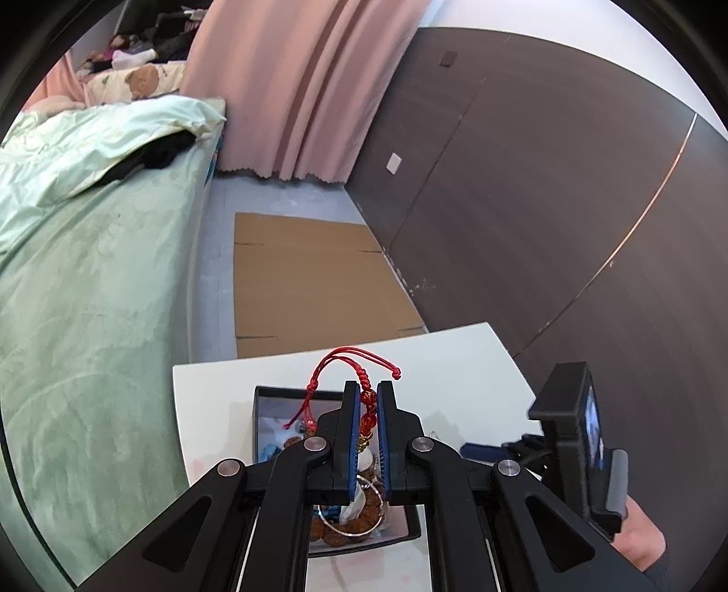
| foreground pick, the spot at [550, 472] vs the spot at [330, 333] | The spot at [550, 472] |
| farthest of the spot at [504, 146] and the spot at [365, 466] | The spot at [504, 146] |
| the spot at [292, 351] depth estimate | 77.4 cm |
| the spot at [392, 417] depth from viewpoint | 9.4 cm |
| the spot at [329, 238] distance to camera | 119.7 cm |
